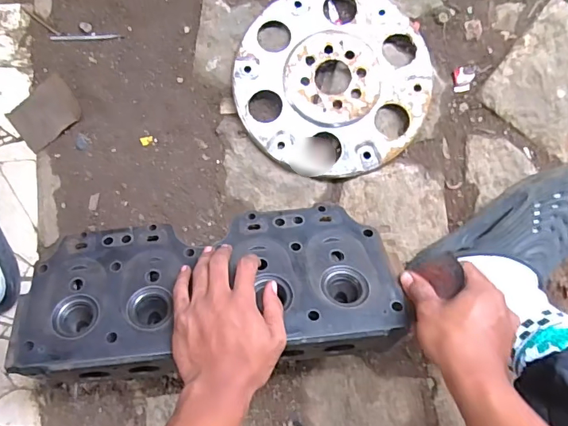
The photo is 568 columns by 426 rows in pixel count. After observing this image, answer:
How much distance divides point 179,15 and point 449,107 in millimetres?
404

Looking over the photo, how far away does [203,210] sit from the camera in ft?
2.095

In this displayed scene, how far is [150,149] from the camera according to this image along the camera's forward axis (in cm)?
63.4

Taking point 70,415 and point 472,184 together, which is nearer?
point 70,415

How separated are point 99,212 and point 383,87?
0.430m

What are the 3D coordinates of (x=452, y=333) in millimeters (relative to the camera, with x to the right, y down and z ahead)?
(141, 104, 431)

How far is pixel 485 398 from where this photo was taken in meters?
0.389

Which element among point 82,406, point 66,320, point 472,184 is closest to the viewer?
point 66,320

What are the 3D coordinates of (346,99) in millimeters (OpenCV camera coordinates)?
(81, -154, 645)

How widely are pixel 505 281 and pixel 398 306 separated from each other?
6.36 inches

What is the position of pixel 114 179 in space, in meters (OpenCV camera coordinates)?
(-0.241, -0.047, 0.623)

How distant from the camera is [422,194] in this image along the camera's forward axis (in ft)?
2.208

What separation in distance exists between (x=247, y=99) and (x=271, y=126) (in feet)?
0.165

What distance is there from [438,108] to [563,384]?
378 mm

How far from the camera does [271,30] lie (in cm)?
64.4

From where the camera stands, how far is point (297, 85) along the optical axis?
63.7 centimetres

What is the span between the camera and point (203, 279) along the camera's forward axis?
0.473 metres

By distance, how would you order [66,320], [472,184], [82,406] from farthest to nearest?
[472,184] → [82,406] → [66,320]

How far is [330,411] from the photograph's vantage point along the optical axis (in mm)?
652

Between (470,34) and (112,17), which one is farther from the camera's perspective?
(470,34)

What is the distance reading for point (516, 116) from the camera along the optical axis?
700mm

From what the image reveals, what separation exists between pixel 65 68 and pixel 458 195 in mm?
585

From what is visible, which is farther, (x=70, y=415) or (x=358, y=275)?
(x=70, y=415)
